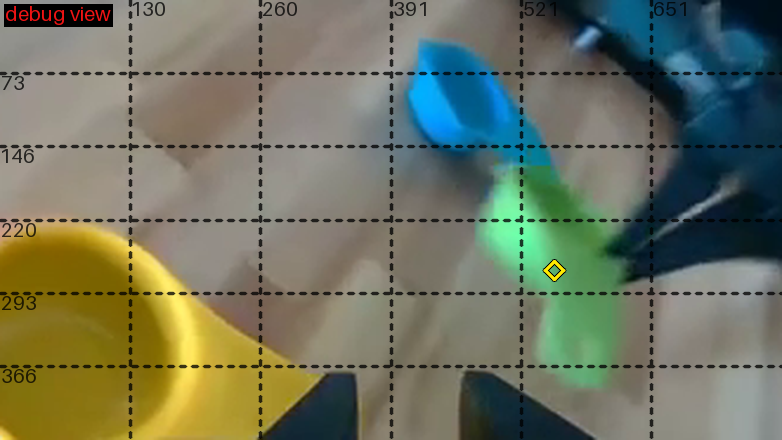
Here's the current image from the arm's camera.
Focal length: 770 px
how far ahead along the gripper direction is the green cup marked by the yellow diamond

around 189 mm

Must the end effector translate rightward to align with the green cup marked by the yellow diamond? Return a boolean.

true

